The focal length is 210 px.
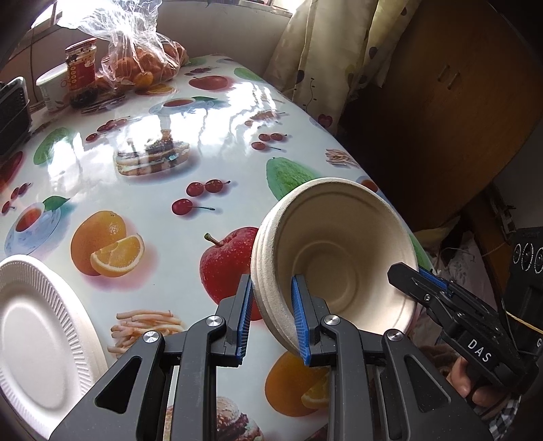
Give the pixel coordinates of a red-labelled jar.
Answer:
(81, 64)

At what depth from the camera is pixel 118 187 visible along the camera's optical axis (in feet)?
0.570

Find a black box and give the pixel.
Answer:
(12, 112)

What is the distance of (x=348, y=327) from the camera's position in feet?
0.238

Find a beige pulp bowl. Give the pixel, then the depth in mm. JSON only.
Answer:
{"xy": [339, 244], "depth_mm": 173}

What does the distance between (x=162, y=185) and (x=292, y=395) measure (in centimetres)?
23.1

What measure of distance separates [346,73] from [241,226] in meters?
0.522

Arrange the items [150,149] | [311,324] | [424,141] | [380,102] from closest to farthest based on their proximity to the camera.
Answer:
[311,324] < [150,149] < [424,141] < [380,102]

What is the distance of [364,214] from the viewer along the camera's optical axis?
0.161 m

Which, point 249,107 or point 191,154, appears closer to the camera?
point 191,154

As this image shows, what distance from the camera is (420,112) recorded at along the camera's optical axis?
0.602 metres

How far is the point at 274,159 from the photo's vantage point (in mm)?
264

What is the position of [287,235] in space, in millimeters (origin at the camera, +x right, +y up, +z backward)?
(12, -5, -147)

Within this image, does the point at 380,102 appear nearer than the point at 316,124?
No

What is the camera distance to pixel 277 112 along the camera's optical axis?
331 millimetres

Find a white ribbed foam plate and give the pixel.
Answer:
(37,326)

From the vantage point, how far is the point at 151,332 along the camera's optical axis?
68 millimetres

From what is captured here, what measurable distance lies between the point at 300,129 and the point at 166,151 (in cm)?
21.4

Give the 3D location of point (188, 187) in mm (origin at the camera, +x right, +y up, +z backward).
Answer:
(-84, 41, -201)

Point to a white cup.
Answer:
[51,88]

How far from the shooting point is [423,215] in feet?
2.467

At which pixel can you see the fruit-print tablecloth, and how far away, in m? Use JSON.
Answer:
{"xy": [163, 190], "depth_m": 0.190}

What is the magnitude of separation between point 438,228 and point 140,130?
3.505 ft
